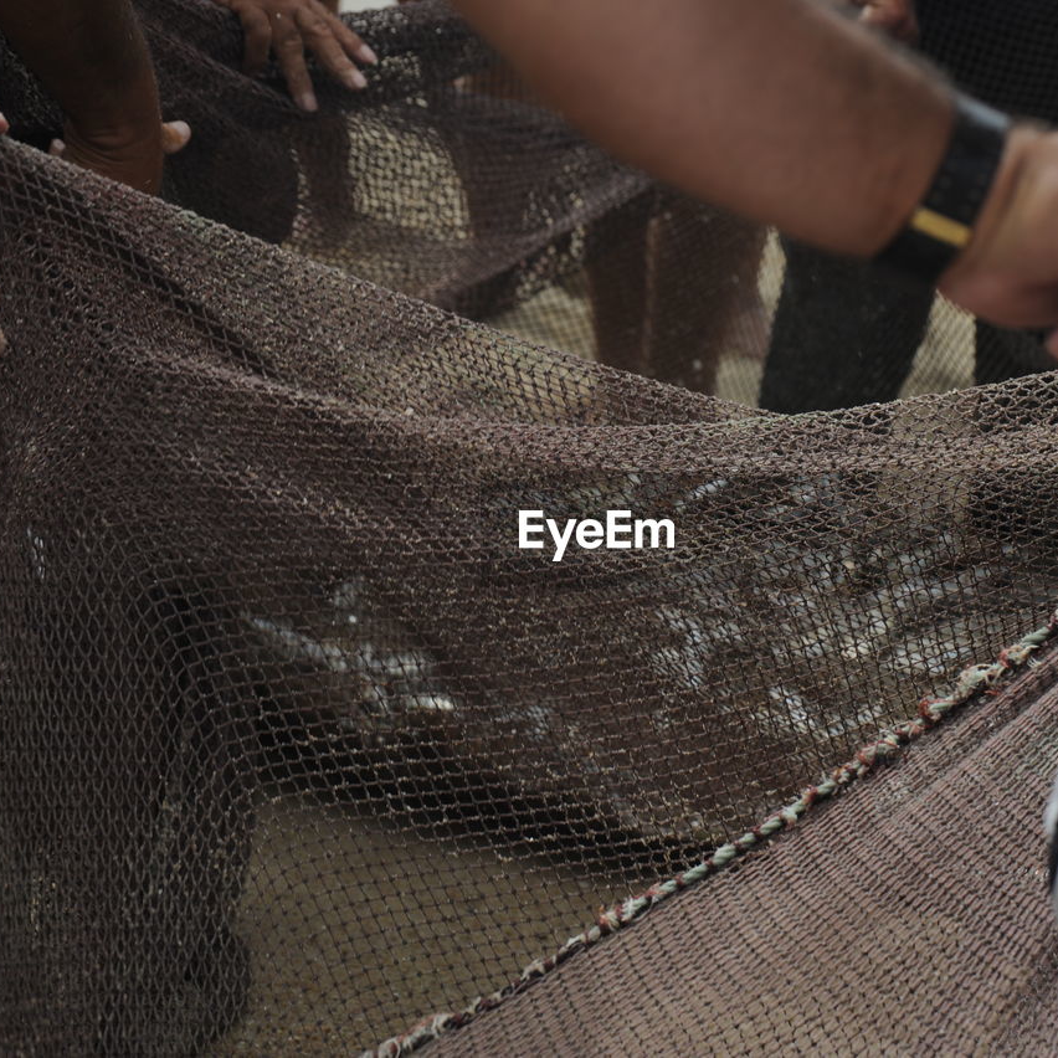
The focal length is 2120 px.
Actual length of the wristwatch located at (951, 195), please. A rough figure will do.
About 7 cm, I think.
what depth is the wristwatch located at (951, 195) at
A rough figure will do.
It's about 79 cm away.
